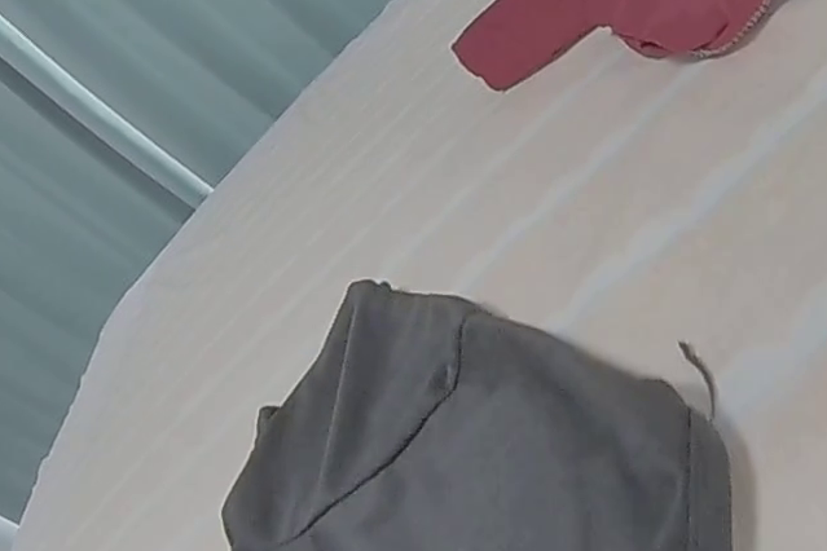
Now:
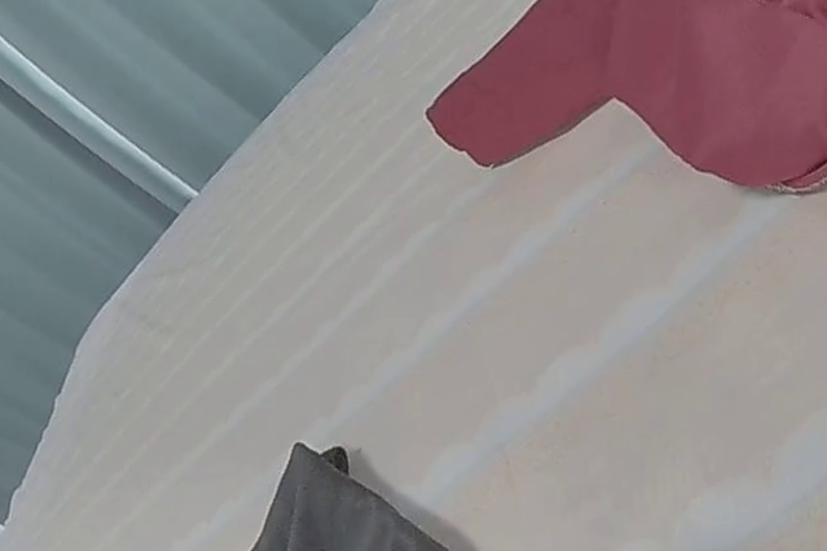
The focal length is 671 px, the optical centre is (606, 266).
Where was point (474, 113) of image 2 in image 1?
[489, 45]
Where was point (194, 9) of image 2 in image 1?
[214, 16]
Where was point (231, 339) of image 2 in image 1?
[274, 265]
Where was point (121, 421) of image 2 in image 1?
[162, 362]
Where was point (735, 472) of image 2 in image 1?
[669, 208]
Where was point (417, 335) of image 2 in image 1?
[446, 205]
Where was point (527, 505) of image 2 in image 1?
[532, 269]
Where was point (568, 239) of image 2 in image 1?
[561, 119]
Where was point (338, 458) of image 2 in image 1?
[386, 289]
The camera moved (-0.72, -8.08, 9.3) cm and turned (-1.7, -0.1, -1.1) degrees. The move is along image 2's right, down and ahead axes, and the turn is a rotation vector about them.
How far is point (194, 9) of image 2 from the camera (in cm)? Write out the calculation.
Same point in image 1: (214, 16)
Lens distortion: too large to triangulate
Estimated depth: about 119.7 cm
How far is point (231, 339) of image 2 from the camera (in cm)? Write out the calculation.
Same point in image 1: (274, 265)
Lens distortion: too large to triangulate
Estimated depth: about 48.5 cm
